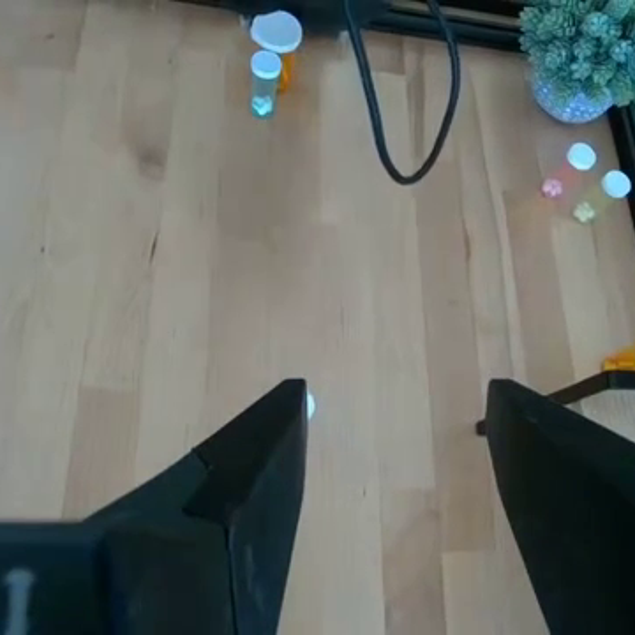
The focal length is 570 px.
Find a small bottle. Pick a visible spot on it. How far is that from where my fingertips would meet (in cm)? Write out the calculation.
Where the fingertips would meet: at (392, 415), depth ≈ 10.9 cm
Small bottle: at (263, 60), depth ≈ 51.0 cm
Forward = object depth − fingertip depth = 51.0 − 10.9 = 40.1 cm
Right of the fingertips ≈ -7.6 cm
Down from the fingertips ≈ -24.8 cm
Straight-line distance = √(forward² + right² + down²) = √(40.1² + (-7.6)² + (-24.8)²) = 47.8 cm
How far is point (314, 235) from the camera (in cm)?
52.7
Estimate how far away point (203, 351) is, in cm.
46.8
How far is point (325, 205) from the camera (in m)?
0.540
